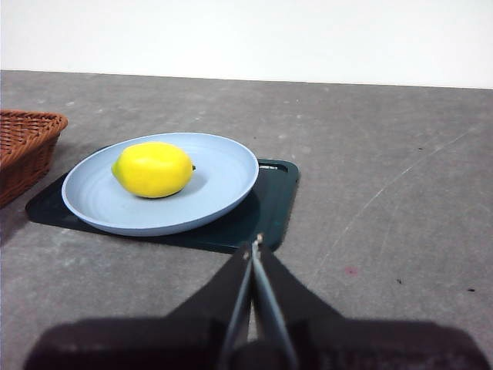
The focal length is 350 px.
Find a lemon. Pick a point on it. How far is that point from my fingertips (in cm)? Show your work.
Where the fingertips would meet: pixel (255, 267), depth ≈ 12.3 cm
Lemon: pixel (152, 168), depth ≈ 33.4 cm
Forward = object depth − fingertip depth = 33.4 − 12.3 = 21.1 cm
Right of the fingertips ≈ -9.7 cm
Down from the fingertips ≈ -4.5 cm
Distance = √(forward² + right² + down²) = √(21.1² + (-9.7)² + (-4.5)²) = 23.7 cm
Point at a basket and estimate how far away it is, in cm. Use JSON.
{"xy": [24, 151], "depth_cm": 35.1}
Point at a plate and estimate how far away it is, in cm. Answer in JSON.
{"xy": [223, 193], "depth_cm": 36.4}
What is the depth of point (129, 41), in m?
0.759
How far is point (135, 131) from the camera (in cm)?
53.3
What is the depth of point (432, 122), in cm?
53.5
